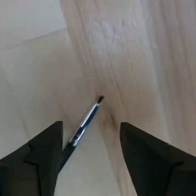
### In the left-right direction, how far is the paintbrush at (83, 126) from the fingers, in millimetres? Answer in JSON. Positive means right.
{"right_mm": -5}

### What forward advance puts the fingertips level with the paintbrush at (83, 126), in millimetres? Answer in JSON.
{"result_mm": 5}

